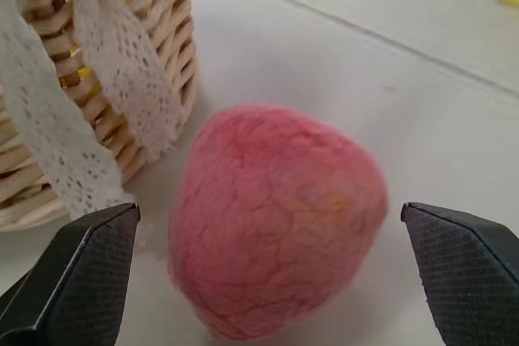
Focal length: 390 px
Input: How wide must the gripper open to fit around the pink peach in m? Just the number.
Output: 0.049
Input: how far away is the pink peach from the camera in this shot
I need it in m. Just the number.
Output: 0.085
